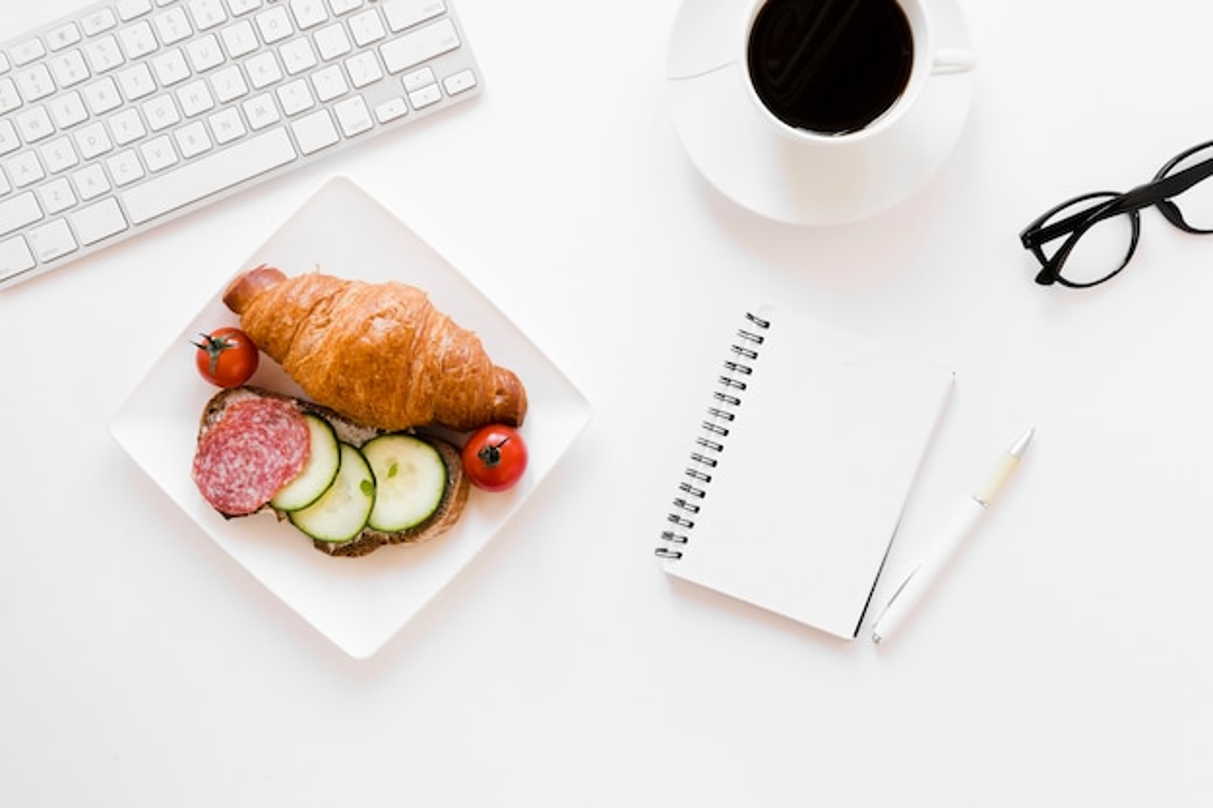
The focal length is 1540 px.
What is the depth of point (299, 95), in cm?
79.1
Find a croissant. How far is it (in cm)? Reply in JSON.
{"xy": [374, 351], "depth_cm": 75.8}
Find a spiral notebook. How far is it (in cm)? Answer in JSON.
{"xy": [801, 469], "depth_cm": 81.2}
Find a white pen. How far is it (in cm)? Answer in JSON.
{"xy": [948, 543], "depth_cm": 80.9}
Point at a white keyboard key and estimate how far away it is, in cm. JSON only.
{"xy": [210, 175], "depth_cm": 79.7}
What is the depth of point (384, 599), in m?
0.81
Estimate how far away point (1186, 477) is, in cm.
81.5
